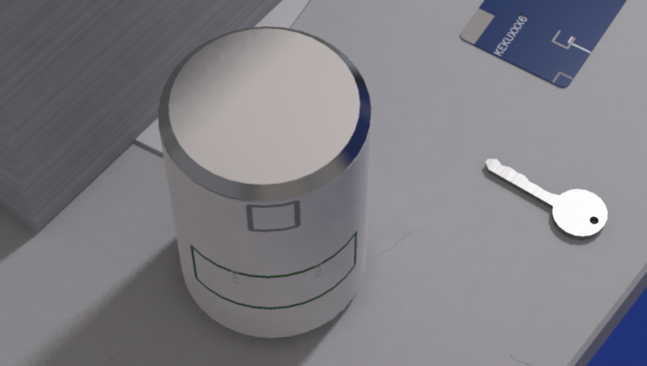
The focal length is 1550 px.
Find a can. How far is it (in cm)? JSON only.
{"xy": [268, 178], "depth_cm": 51.9}
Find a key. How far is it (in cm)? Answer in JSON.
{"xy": [564, 207], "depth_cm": 63.7}
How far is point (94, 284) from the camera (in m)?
0.623
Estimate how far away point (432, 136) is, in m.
0.661
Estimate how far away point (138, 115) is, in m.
0.649
